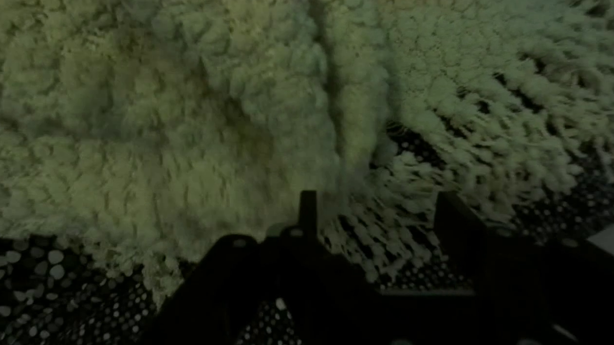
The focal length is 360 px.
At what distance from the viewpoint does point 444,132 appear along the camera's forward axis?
0.844ft

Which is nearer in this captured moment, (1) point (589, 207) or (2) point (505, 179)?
(2) point (505, 179)

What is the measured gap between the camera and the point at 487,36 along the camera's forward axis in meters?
0.271

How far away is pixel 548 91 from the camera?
270 millimetres

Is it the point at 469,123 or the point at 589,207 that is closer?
the point at 469,123

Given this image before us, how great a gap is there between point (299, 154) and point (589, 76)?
0.819ft

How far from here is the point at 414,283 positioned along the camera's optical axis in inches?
10.74

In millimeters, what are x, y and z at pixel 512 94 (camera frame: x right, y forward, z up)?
(158, 273, 60)

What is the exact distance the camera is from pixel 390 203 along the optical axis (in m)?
0.261

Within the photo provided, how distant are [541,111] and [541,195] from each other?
64 millimetres

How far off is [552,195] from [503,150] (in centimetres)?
6.9

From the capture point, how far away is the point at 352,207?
0.264 metres

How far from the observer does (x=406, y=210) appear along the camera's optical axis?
26.1 centimetres

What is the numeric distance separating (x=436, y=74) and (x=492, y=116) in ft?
0.164

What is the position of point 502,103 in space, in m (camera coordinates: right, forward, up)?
(0.143, 0.260, 0.050)

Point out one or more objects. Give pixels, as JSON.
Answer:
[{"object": "fleece", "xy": [308, 118]}]

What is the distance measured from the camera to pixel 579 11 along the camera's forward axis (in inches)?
11.71
